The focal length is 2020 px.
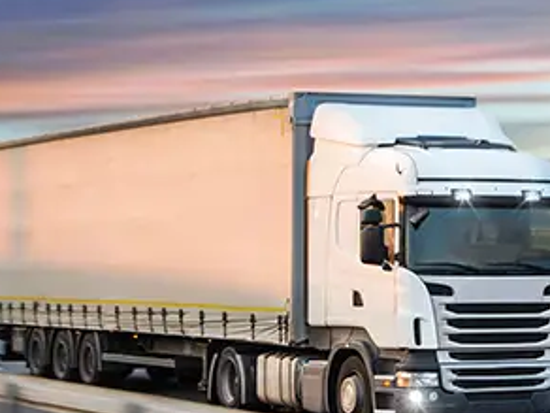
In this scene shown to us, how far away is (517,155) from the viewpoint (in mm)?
22490

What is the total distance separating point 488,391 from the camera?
21367 mm

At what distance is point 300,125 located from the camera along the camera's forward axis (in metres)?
23.3

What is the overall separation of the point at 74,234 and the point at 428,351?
408 inches

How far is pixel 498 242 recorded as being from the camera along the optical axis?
2176 centimetres

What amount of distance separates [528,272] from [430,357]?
1.54 metres

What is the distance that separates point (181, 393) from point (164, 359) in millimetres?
1216

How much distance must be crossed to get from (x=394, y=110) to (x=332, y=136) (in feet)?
2.56

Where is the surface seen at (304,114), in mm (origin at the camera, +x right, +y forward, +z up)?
(336, 23261, 1057)

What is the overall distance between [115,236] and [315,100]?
20.1 ft

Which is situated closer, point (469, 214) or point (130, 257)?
point (469, 214)

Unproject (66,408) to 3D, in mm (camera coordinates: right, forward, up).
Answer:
(-1743, 17094, -1693)

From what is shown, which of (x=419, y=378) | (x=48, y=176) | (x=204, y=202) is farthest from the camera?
(x=48, y=176)

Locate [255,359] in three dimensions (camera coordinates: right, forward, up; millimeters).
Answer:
(-240, 24566, -1850)

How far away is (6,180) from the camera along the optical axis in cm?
3398

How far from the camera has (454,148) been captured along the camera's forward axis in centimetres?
2233

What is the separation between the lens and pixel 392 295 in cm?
2129

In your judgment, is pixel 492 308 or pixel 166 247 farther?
pixel 166 247

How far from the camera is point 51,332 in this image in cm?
3168

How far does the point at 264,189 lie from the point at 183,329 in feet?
9.74

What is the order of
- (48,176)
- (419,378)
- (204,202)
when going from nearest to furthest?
(419,378) → (204,202) → (48,176)

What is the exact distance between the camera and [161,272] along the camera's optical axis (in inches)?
1058
